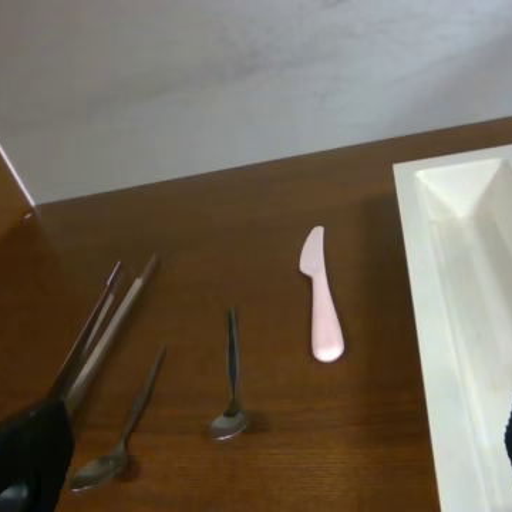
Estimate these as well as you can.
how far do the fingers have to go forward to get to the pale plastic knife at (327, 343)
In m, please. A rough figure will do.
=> The pale plastic knife at (327, 343) is 0.19 m ahead.
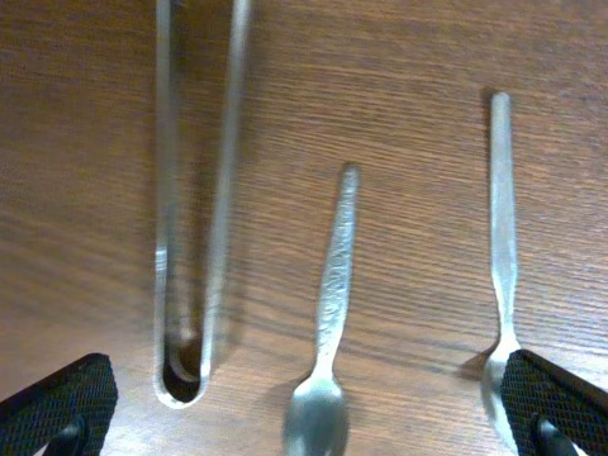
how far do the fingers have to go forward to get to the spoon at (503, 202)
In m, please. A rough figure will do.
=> The spoon at (503, 202) is 0.08 m ahead.
